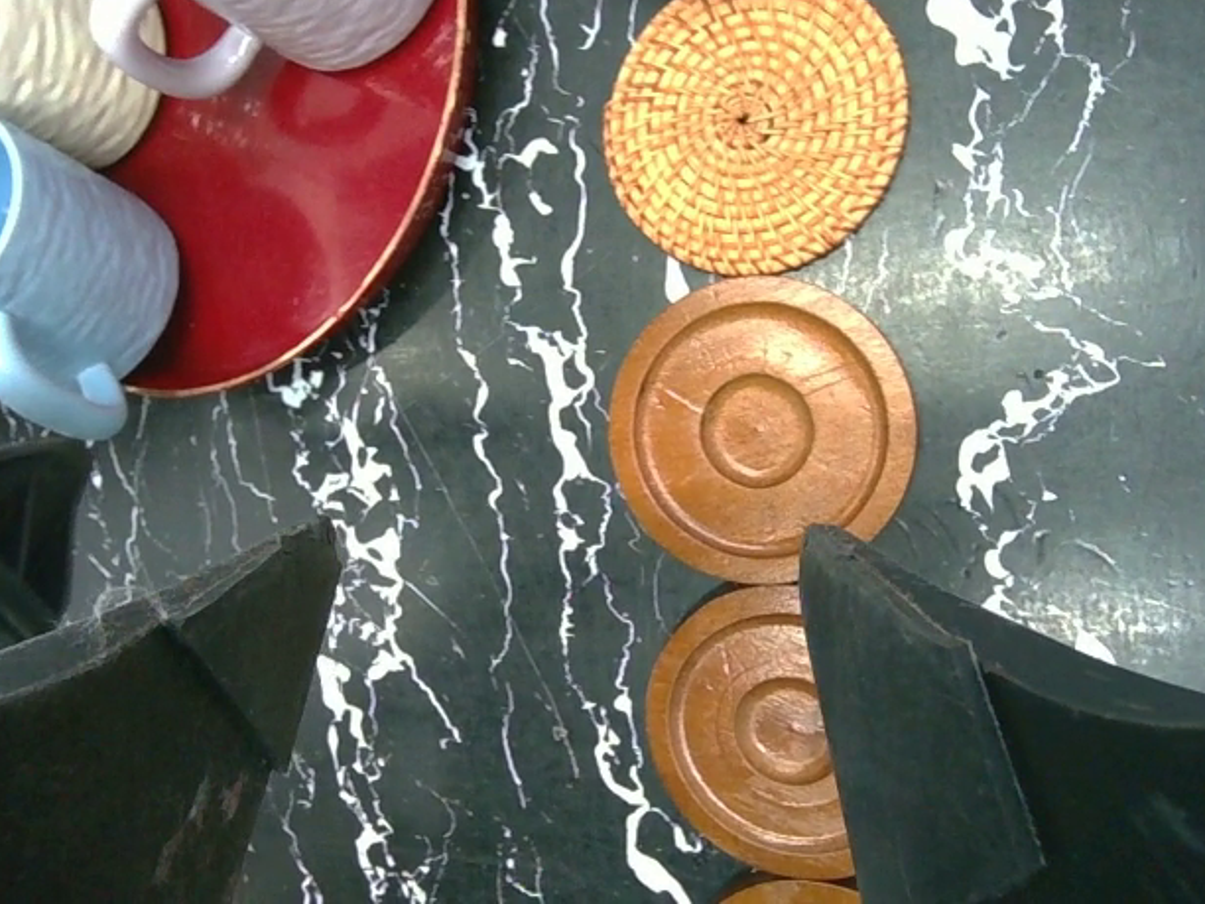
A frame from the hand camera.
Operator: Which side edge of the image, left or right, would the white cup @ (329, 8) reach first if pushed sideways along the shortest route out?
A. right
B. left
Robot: B.
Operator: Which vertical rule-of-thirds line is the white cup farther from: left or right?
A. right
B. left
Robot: A.
